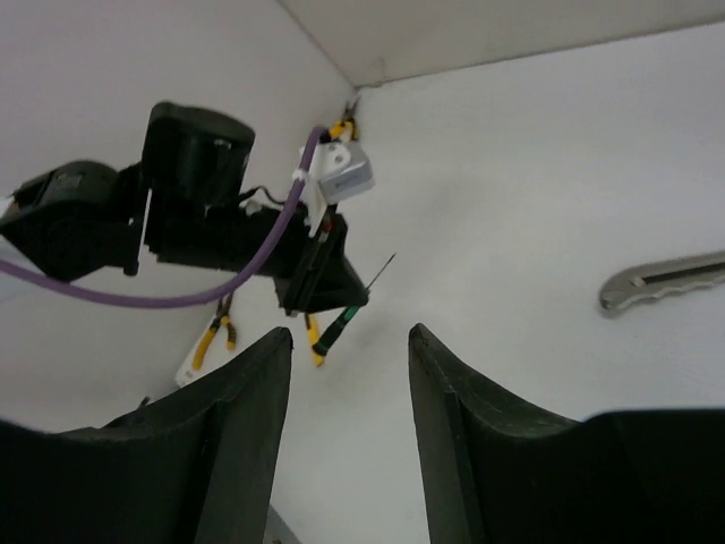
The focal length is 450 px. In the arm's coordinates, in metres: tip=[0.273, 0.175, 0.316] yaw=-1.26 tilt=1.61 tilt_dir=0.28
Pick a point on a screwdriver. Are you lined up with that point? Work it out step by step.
Screwdriver: at (333, 331)
Where the gripper would land if lowered vertically: (598, 517)
Gap right in the picture ≈ -0.181 m
Gap up in the picture ≈ 0.191 m
Picture right, in the arm's axes = (cos(yaw), sin(yaw)) = (cos(-1.26), sin(-1.26)) = (0.306, -0.952)
Picture up, in the arm's axes = (-sin(yaw), cos(yaw)) = (0.952, 0.306)
Move = gap right × picture right + gap up × picture up = -0.181 × (0.306, -0.952) + 0.191 × (0.952, 0.306) = (0.126, 0.231) m
Goal = tip + move = (0.273, 0.175) + (0.126, 0.231) = (0.399, 0.406) m
Distance to move = √(0.126² + 0.231²) = 0.263 m
Lined up (within 0.02 m)? 0.263 ≥ 0.02, so no
